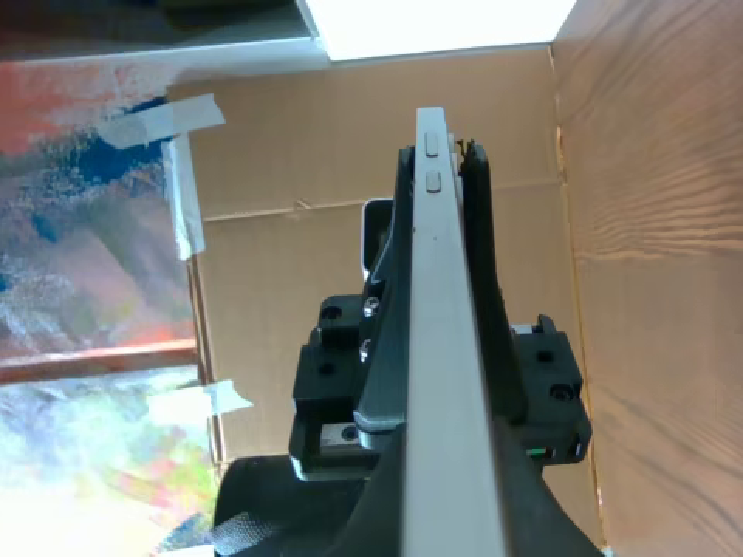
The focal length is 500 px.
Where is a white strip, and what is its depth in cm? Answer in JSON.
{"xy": [189, 115], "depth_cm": 77.2}
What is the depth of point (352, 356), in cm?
18.3
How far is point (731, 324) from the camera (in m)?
0.404
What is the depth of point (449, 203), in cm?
12.0
